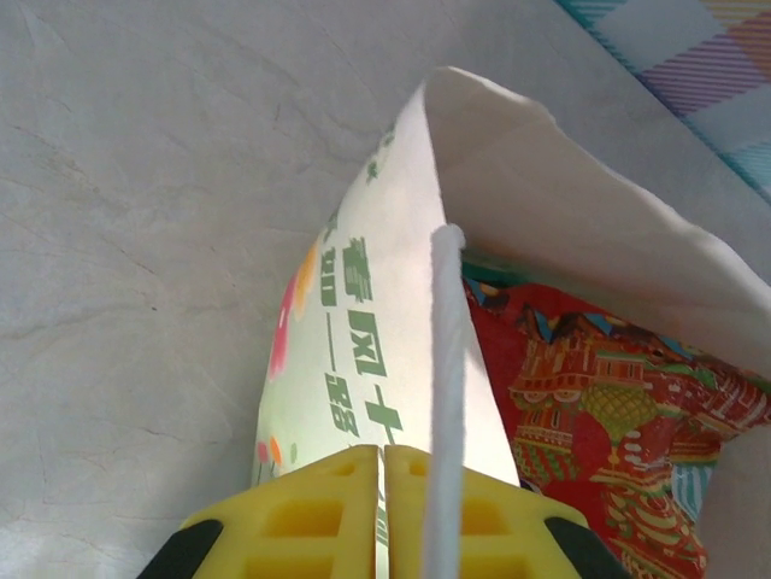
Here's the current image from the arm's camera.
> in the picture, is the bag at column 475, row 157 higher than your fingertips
Yep.
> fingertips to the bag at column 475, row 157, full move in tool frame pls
Right by 27 mm; up by 47 mm; forward by 71 mm.
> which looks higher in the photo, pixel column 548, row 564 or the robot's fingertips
The robot's fingertips.
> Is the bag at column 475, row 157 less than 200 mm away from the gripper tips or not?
Yep.
